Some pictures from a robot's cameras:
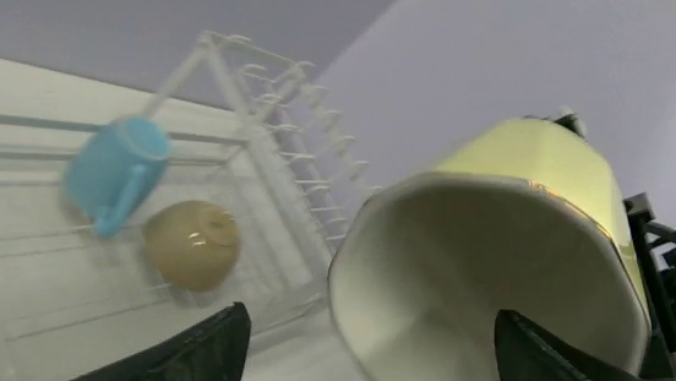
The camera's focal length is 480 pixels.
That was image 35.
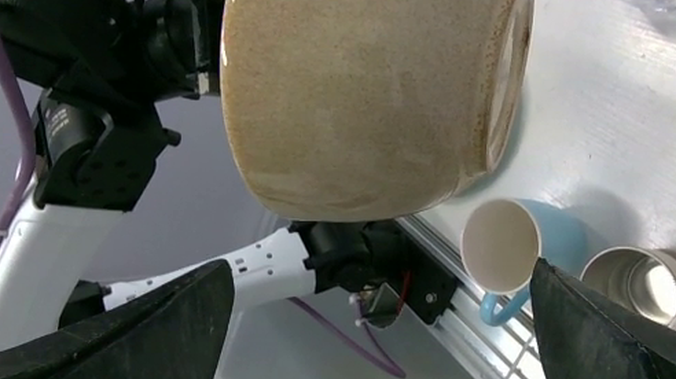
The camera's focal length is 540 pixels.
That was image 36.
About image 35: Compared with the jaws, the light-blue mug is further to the left in the image.
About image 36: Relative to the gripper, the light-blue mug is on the right.
